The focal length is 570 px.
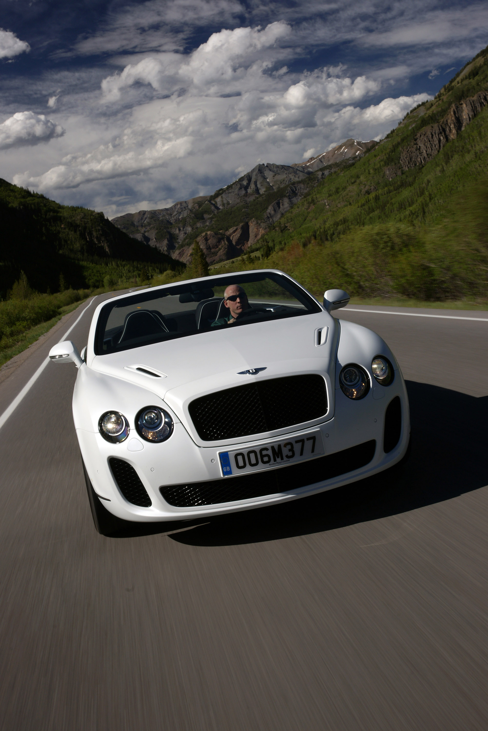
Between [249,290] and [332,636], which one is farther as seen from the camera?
[249,290]

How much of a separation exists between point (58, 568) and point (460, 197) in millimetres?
12054

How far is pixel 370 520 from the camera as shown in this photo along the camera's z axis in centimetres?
302

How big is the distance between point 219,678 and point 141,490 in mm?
1133

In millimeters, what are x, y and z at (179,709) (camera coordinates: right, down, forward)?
(-215, 1144, 1881)

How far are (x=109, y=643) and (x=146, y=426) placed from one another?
3.38 feet

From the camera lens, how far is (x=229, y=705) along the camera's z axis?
186cm

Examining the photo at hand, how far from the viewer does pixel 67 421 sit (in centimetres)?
649

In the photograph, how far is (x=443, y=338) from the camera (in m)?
8.38

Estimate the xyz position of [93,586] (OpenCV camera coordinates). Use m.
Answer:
(-0.75, 1.09, 2.80)

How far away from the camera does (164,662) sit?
2.14m

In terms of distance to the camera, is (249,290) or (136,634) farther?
(249,290)

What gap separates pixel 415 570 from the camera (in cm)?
251

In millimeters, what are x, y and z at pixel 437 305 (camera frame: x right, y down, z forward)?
(4533, -1395, 13242)

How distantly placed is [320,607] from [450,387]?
12.2 feet

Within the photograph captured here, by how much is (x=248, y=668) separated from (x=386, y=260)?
1518 centimetres

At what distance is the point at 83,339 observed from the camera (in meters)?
17.7

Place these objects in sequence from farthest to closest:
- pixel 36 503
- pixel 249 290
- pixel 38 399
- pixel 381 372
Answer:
pixel 38 399, pixel 249 290, pixel 36 503, pixel 381 372

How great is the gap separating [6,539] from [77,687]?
1709 millimetres

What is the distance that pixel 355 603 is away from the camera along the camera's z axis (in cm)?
233

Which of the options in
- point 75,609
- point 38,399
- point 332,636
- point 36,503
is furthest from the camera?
point 38,399

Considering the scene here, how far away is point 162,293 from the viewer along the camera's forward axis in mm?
4840

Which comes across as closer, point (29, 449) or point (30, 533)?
point (30, 533)
